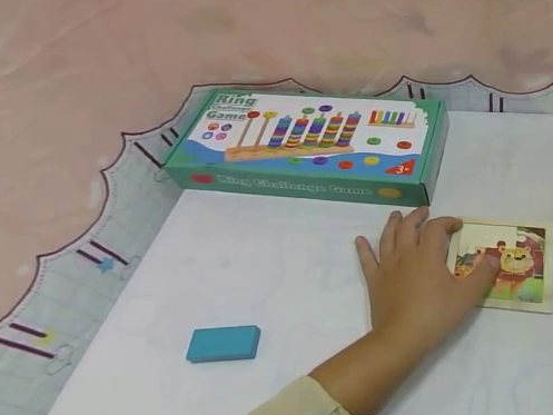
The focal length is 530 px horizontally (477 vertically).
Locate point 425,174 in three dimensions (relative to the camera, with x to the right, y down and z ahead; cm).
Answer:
(15.7, -3.7, 57.7)

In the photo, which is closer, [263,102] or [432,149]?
[432,149]

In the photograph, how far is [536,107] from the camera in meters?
0.604

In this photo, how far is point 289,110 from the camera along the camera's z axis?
676mm

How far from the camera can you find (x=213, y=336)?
0.567m

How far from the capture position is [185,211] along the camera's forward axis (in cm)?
70.7

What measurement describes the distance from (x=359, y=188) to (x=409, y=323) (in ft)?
0.637

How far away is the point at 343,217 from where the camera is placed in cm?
62.0

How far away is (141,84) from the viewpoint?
2.167 ft

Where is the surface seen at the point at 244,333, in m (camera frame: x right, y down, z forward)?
(-0.025, 0.128, 0.557)

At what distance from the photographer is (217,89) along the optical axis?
2.441 ft

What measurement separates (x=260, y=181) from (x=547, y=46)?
1.204ft

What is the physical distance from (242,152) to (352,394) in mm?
329

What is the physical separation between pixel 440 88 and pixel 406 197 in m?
0.174

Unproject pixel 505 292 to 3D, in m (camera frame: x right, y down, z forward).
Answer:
(0.215, 0.097, 0.500)

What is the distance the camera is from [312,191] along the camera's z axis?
628 mm

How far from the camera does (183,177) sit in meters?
0.696

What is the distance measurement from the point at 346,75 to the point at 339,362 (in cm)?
38.5

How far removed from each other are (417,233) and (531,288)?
129 millimetres
